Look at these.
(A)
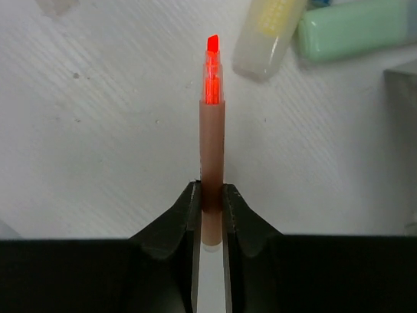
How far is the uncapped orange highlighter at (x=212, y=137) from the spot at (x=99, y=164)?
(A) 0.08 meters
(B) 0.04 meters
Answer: A
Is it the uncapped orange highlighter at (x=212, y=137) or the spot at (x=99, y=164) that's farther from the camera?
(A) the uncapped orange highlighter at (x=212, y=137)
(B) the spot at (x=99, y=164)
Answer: B
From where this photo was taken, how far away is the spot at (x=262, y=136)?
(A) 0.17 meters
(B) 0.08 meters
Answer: A
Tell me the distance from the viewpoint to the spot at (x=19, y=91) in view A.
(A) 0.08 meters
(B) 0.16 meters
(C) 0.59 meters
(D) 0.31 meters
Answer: B
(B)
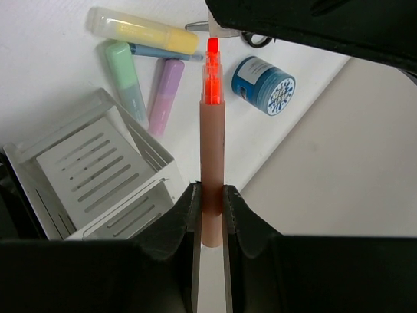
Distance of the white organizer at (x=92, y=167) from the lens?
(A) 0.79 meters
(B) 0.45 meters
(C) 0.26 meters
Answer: C
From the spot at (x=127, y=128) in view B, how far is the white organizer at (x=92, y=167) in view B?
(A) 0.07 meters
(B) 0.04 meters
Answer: A
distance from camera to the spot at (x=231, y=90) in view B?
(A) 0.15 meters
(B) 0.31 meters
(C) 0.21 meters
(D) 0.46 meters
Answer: D
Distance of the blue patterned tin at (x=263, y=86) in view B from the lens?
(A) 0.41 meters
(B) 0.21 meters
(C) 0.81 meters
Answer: A
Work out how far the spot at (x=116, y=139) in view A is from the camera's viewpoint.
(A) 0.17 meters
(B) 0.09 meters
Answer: A
